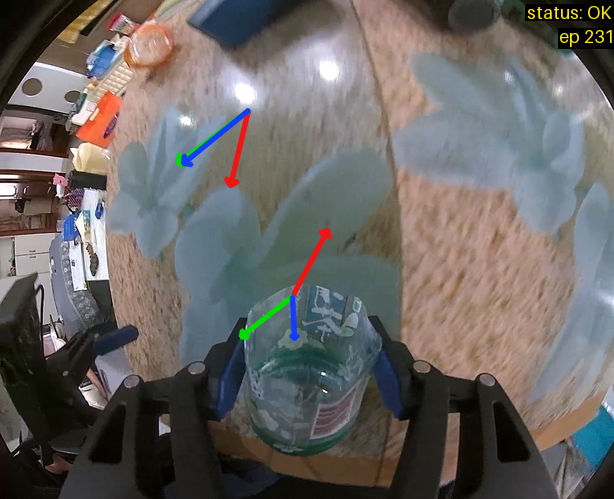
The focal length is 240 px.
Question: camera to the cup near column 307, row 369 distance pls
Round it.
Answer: 0.08 m

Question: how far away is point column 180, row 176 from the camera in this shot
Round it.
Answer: 0.17 m

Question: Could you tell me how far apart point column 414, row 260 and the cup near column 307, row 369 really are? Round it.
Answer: 0.09 m

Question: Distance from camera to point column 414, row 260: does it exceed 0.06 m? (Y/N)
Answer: Y

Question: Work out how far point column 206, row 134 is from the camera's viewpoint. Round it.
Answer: 0.16 m

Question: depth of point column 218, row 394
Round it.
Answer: 0.07 m

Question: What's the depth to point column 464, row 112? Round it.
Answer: 0.10 m

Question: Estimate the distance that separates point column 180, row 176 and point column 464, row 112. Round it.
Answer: 0.22 m

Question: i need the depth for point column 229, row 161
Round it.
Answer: 0.15 m

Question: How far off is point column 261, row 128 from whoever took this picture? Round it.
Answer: 0.14 m

